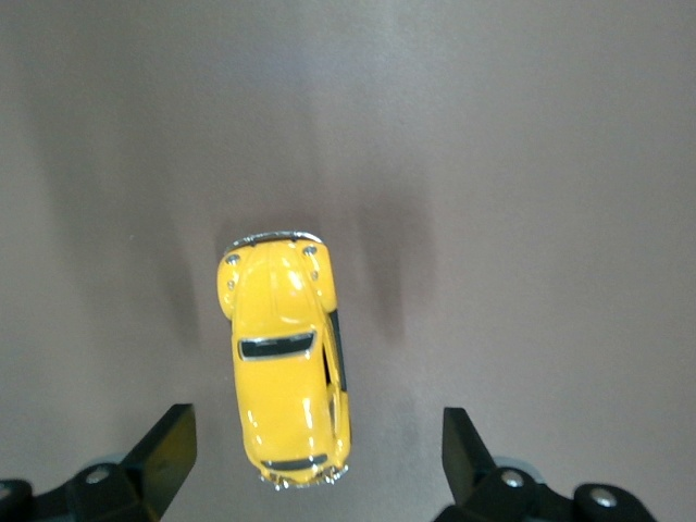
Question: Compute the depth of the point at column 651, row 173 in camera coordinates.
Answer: 0.184 meters

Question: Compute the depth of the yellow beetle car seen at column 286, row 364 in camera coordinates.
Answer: 0.154 meters

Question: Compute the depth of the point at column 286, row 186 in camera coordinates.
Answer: 0.178 meters

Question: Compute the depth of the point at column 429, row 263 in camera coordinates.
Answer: 0.185 meters

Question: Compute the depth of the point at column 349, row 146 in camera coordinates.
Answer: 0.177 meters

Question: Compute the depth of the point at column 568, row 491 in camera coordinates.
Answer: 0.204 meters

